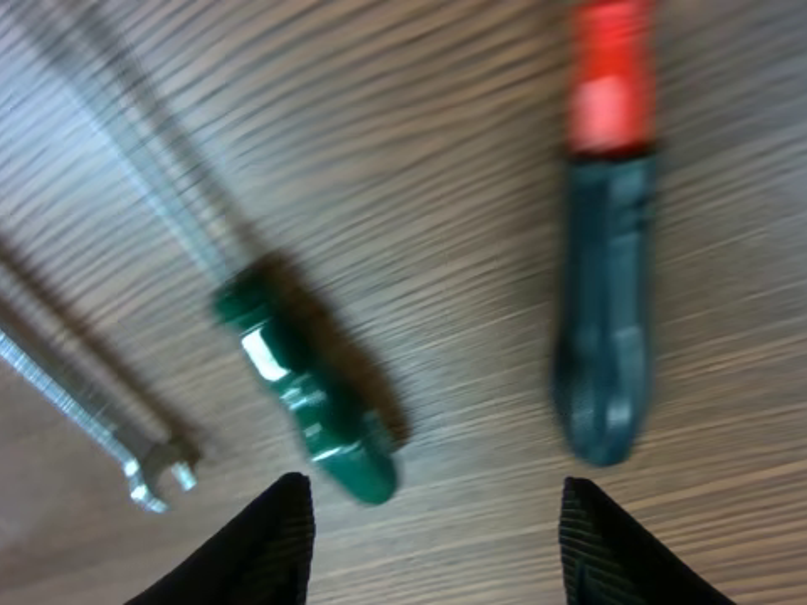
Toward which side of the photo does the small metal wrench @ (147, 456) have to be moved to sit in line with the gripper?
right

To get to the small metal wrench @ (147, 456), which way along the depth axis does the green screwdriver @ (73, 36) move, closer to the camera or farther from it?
farther

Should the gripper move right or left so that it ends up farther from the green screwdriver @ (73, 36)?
right

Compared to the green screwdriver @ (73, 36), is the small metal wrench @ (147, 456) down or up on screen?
down

